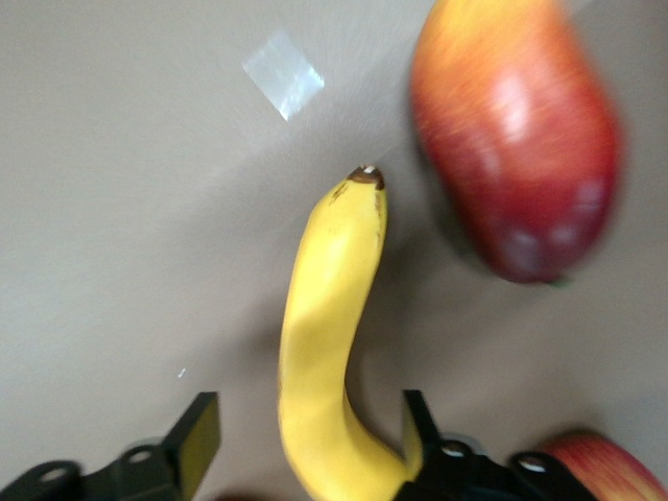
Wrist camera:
- far object the mango at 511,146 vs point 402,243: point 402,243
- lens-to-point 174,104 distance: 18.7 centimeters
- point 312,109 to the mango at 511,146 dist: 9.1 centimeters
- point-to-point distance point 624,473–point 72,112: 31.4 centimeters
